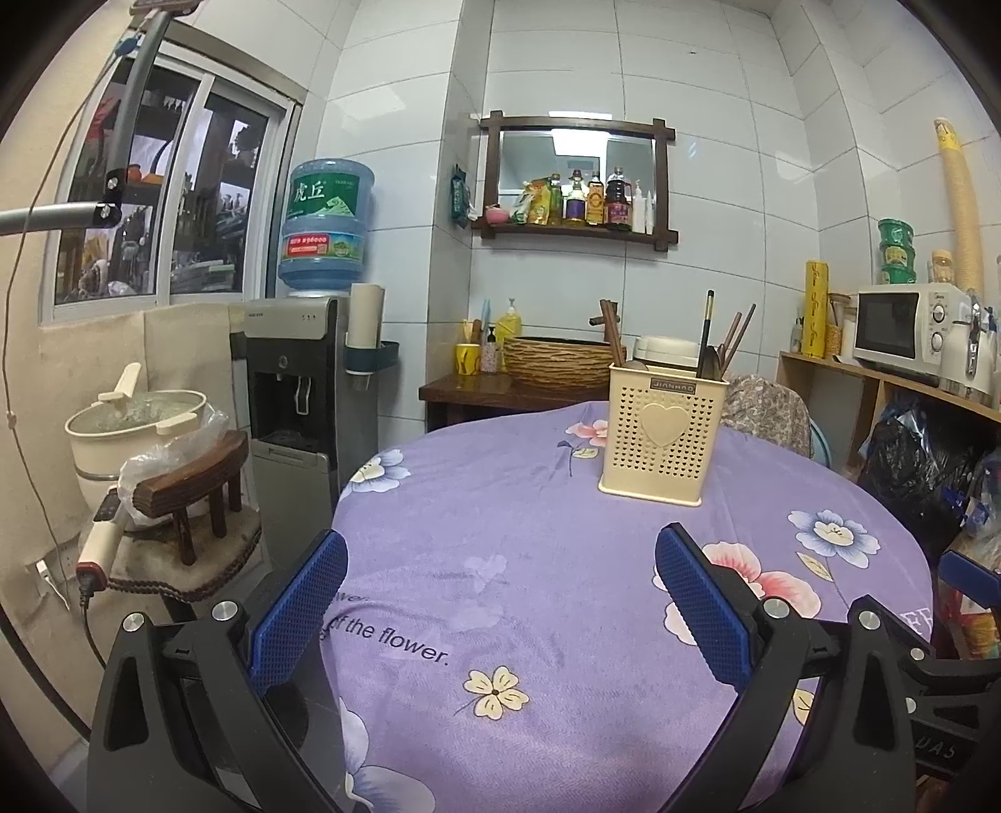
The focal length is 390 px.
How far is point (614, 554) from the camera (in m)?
0.331
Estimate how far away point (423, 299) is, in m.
1.084
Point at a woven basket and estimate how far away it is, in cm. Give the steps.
Position in the image: (533, 359)
Edges: (556, 387), (558, 338)
Span in the image = √((558 - 556)² + (387 - 338)²) = 49 px
Actual span ≈ 13.6 cm
Distance from the camera = focal length · actual span / span in the image = 390 · 13.6 / 49 = 108.2 cm
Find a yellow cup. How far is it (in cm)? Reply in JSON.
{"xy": [467, 354], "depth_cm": 131.4}
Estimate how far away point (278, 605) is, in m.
0.068
